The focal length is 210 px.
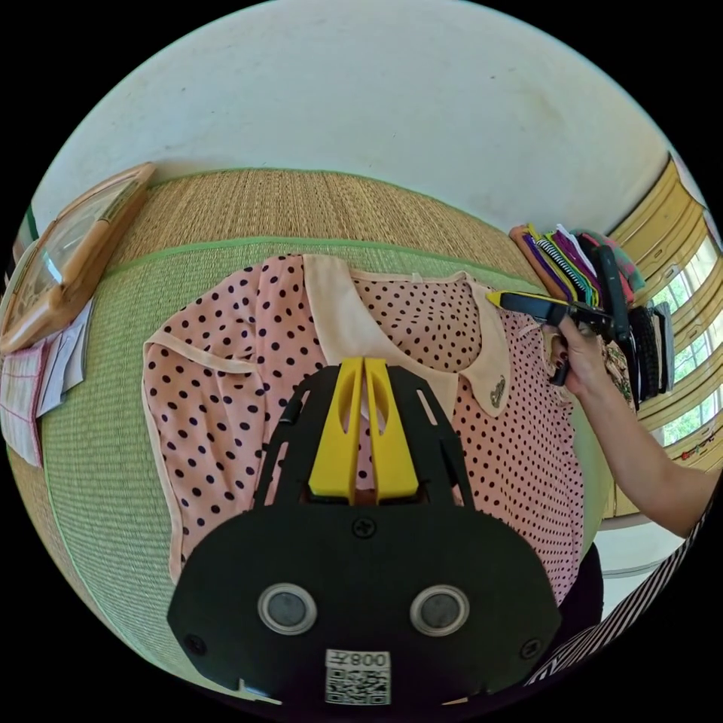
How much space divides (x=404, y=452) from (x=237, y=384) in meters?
0.16

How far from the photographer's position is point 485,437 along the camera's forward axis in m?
0.24

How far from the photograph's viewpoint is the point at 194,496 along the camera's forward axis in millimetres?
123

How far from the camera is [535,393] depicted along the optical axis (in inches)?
12.67

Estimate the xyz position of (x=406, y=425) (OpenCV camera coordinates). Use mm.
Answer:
(17, 22, 83)

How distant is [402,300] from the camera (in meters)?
0.28

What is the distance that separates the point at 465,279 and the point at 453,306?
102mm

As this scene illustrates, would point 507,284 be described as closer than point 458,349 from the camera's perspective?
No

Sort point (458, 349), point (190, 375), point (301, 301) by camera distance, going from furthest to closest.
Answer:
point (458, 349) → point (301, 301) → point (190, 375)

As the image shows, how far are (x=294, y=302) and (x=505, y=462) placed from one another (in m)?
0.34

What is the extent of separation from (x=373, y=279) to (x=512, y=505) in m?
0.38

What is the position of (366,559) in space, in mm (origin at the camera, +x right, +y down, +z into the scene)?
(1, 47, 40)

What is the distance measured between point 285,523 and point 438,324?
281 millimetres

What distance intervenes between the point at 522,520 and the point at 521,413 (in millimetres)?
173

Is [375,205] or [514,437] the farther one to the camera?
[375,205]

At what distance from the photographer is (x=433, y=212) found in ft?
1.50

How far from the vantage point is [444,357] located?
26.2 cm

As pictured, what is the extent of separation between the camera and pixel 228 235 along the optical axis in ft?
0.76

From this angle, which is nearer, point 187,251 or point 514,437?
point 187,251

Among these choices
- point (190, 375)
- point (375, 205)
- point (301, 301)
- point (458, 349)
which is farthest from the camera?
point (375, 205)

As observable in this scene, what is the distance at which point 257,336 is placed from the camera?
0.606 ft

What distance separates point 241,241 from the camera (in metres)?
0.23

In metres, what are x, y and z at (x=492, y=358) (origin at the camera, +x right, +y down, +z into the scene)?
(0.203, -0.018, 0.302)
